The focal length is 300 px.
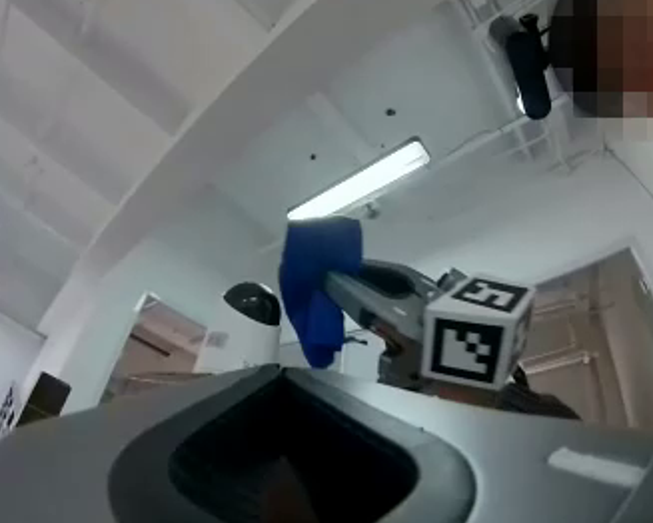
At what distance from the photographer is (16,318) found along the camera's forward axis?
4.151 meters

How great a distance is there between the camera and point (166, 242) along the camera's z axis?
2879 mm

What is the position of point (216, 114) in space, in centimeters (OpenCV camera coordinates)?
(-37.4, -50.9, 91.9)

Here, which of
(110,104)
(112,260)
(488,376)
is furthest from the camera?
(110,104)

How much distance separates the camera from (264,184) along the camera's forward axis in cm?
319.1

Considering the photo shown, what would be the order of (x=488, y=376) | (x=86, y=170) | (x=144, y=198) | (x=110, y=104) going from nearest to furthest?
(x=488, y=376) → (x=144, y=198) → (x=110, y=104) → (x=86, y=170)

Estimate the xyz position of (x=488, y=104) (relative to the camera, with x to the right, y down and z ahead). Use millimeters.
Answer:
(1378, -1249, 2196)

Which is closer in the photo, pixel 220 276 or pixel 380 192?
pixel 380 192

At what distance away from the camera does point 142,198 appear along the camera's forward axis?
1.271 m

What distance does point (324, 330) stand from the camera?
0.319 meters

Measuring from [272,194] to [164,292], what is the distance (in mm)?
1582

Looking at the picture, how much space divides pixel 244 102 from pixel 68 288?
2768 millimetres

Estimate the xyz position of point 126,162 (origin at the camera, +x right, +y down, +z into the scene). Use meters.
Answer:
(-2.201, -1.072, 2.770)

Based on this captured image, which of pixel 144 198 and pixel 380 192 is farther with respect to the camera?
pixel 380 192

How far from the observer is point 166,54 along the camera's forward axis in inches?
77.25

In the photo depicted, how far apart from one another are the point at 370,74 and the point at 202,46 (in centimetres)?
139.6

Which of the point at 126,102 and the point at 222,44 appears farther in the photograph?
the point at 126,102

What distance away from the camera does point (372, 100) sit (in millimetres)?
2320

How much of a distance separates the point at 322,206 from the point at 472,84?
1562mm

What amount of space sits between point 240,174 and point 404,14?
8.886 ft

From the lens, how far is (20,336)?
4064mm

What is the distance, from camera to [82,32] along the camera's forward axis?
1679mm

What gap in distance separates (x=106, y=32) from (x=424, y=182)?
10.593 ft
